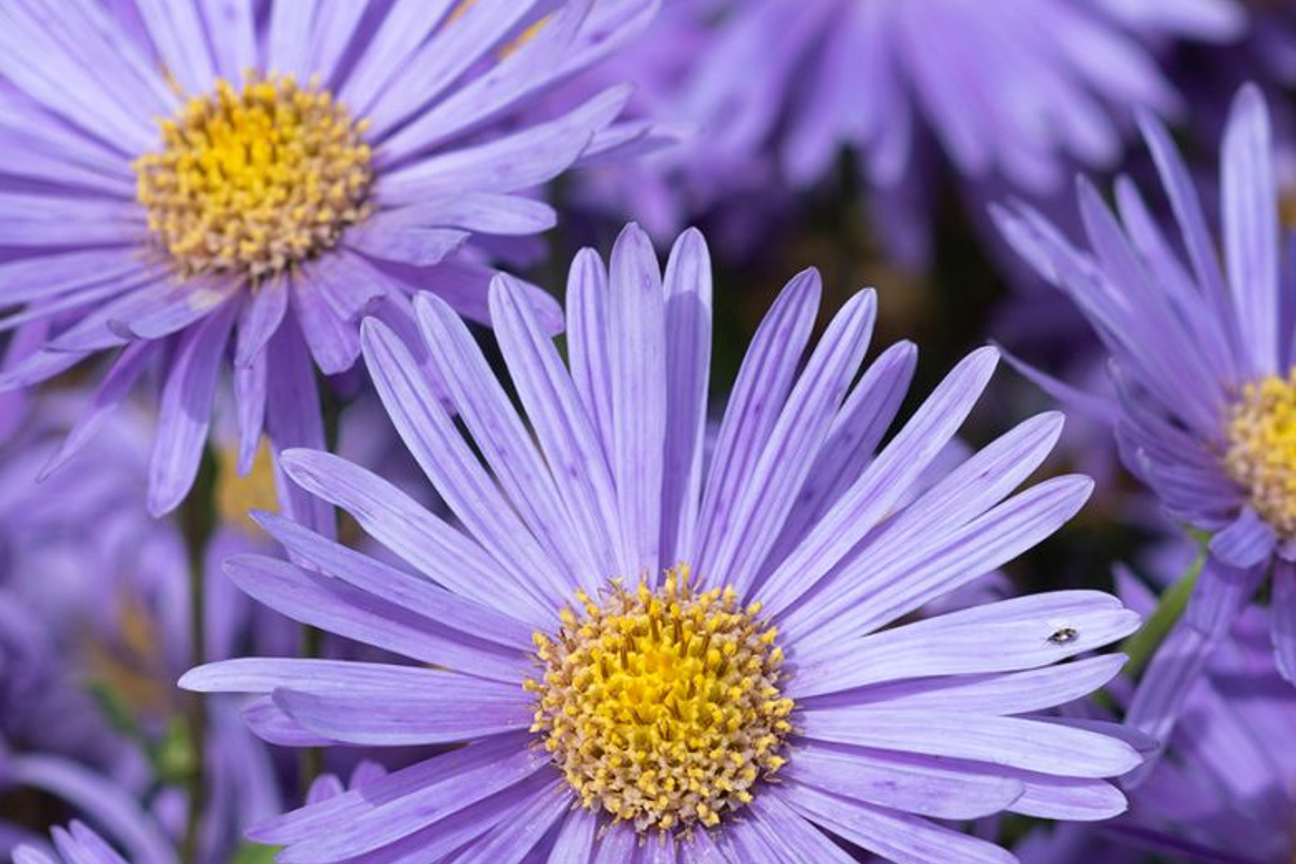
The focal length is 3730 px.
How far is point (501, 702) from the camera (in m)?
0.18
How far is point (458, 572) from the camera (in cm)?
18.4
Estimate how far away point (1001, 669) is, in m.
0.18
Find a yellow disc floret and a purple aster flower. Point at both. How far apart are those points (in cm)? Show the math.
Yellow disc floret: pixel (662, 703), depth ≈ 18.2 cm
Purple aster flower: pixel (672, 677), depth ≈ 18.3 cm
Offset across the image ≈ 0.1 cm
Depth offset = 18.3 - 18.2 = 0.1 cm
Straight-line distance = √(offset across the image² + depth offset²) = √(0.1² + 0.1²) = 0.1 cm
